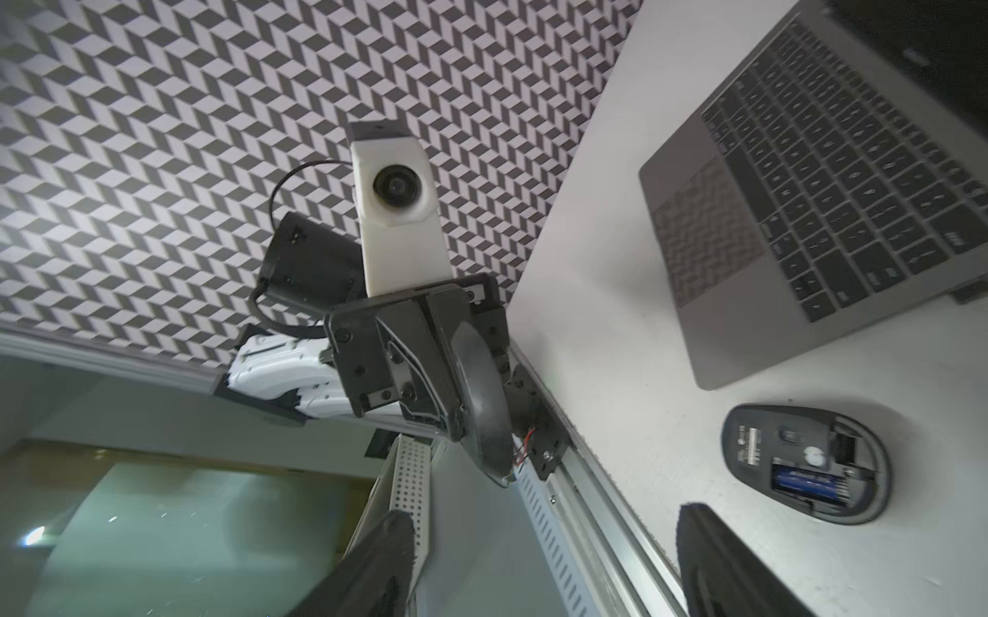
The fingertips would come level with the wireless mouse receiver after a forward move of 8.7 centimetres.
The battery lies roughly 20.8 centimetres from the fingertips.
